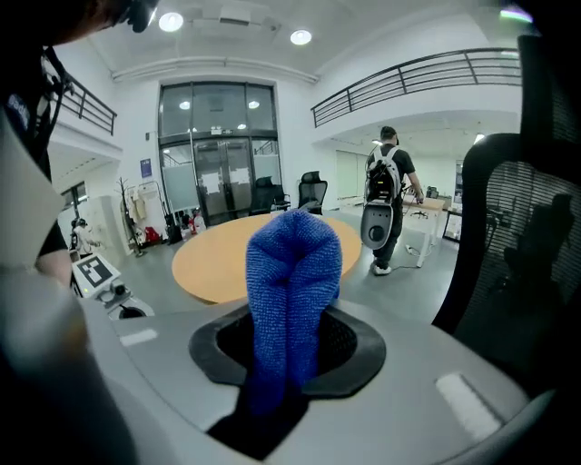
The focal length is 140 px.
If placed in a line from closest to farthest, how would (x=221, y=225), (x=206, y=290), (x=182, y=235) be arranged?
(x=206, y=290) → (x=221, y=225) → (x=182, y=235)

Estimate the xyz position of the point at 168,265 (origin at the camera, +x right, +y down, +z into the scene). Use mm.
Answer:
(-2042, 658, 1808)

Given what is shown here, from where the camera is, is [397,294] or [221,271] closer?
[221,271]

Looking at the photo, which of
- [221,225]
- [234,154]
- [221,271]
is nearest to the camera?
[221,271]

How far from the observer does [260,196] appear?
6.850 feet

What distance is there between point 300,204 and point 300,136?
130.15 inches

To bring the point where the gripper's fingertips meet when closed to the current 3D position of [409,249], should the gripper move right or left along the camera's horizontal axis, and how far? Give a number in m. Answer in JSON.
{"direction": "right", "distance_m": 1.859}

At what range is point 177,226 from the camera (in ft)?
8.77

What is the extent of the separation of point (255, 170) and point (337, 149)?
10.846 ft

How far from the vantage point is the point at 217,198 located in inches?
144.50

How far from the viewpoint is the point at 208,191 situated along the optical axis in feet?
11.51

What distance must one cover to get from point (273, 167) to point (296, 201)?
1.36 meters

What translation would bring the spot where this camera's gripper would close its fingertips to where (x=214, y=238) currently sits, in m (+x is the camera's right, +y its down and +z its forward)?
(-0.439, 0.017, 0.644)

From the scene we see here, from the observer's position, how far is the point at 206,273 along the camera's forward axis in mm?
429

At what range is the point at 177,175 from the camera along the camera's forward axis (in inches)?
117.37

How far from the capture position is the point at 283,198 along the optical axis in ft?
14.27

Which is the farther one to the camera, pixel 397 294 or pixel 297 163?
pixel 297 163

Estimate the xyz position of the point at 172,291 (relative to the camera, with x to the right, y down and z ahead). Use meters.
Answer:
(-1.453, 0.796, 1.285)

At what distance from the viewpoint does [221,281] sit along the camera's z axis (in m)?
0.40

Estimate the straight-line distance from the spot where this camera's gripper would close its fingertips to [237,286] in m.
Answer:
0.33

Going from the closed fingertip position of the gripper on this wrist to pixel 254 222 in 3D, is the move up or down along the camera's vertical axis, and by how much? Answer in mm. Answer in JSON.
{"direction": "up", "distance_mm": 80}

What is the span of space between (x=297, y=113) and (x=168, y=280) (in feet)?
17.90

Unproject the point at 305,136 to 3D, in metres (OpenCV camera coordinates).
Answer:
(0.523, -3.061, 4.171)

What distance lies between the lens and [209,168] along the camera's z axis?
11.123ft

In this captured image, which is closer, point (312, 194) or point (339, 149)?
point (312, 194)

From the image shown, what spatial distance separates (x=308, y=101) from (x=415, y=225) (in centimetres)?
516.6

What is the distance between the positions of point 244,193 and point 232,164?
0.94 m
